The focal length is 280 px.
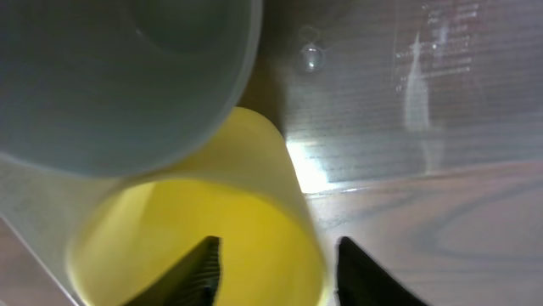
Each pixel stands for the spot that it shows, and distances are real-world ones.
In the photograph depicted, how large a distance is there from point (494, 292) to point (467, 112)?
17.3 centimetres

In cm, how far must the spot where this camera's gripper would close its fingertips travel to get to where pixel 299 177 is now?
7.4

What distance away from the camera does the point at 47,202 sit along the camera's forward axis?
0.17m

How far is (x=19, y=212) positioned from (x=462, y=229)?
296 millimetres

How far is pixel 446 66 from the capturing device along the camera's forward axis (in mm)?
136

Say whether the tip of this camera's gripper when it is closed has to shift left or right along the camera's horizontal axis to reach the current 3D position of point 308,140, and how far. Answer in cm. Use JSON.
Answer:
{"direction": "right", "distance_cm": 2.0}

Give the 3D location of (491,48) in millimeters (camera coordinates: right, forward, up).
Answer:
(105, 132, 51)

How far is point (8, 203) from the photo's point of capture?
0.17m

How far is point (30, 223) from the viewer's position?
180 mm

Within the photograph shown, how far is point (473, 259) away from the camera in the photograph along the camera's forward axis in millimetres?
205

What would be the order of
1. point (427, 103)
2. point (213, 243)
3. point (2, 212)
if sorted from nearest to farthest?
point (213, 243) → point (427, 103) → point (2, 212)

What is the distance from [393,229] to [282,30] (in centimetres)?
14.7

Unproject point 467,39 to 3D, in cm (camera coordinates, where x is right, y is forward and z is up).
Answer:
(9.2, 13.0, 5.4)

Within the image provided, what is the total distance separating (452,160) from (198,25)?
0.517 ft

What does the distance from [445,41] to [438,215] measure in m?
0.11

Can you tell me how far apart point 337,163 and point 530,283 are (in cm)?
20.3

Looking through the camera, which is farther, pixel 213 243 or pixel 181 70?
pixel 181 70

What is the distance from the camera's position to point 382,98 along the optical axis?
143 millimetres

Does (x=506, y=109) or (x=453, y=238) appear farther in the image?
(x=453, y=238)

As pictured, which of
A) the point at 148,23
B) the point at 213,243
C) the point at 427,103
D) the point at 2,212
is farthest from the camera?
the point at 2,212

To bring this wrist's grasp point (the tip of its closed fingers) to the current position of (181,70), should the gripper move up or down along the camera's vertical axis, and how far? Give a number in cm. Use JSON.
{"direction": "up", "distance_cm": 7.1}

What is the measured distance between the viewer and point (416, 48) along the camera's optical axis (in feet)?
0.43

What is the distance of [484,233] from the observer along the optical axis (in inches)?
7.55

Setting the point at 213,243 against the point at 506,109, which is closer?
the point at 213,243

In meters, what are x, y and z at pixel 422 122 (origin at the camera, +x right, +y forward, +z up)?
(0.081, 0.150, 0.017)

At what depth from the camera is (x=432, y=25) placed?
127 millimetres

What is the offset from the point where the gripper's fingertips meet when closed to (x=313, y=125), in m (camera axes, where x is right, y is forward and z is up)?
(0.022, 0.054, 0.049)
